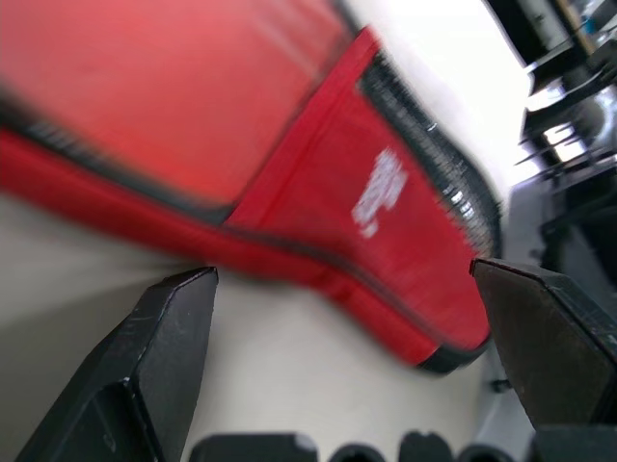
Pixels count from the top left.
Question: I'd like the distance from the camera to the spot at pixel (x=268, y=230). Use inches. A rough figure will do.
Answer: 4 inches

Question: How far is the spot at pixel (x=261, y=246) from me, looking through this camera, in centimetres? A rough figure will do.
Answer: 10 centimetres

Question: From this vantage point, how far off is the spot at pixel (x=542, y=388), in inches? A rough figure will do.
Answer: 3 inches

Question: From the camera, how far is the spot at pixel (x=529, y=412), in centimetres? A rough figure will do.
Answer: 8 centimetres

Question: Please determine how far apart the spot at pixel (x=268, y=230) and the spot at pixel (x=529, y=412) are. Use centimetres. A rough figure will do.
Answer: 7 centimetres

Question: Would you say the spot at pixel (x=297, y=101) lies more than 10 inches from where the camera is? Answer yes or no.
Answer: no

